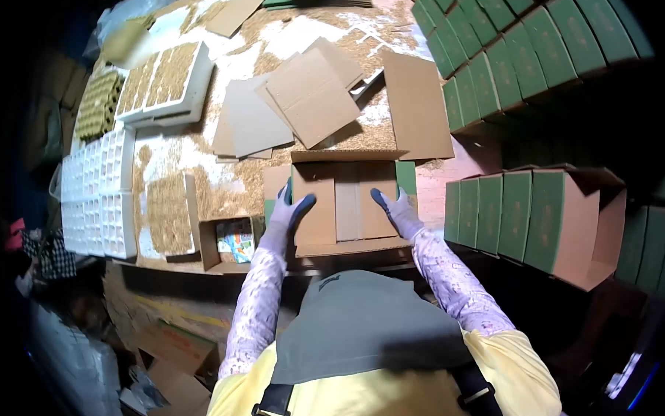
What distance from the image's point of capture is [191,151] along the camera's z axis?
627 mm

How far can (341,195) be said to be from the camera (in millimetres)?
522

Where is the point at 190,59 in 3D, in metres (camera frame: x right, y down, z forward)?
(-0.438, -0.444, 0.473)

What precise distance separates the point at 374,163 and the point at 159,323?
78.21 inches

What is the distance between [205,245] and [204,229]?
4.3 cm

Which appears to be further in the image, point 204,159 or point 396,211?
point 204,159

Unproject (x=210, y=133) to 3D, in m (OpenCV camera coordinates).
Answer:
(-0.396, -0.236, 0.628)

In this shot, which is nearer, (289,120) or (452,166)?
(289,120)

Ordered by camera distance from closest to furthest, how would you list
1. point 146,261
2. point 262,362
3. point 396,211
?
point 262,362 → point 396,211 → point 146,261

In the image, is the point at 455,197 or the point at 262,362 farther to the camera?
the point at 455,197

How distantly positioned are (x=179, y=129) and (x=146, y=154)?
166mm

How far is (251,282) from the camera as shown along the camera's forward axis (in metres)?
0.398

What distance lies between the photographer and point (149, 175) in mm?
609

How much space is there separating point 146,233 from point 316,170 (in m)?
0.663

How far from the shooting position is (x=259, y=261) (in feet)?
1.390

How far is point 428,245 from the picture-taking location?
0.434 metres

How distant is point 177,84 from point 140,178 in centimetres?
36.7

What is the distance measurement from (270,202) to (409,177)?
1.305 ft

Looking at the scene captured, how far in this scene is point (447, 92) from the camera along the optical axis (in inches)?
25.93

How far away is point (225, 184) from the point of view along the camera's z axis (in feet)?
2.091

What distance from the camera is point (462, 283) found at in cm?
35.0

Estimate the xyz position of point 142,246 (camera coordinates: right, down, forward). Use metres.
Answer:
(-0.694, 0.137, 0.602)

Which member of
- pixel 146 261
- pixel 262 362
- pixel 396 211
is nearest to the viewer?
pixel 262 362
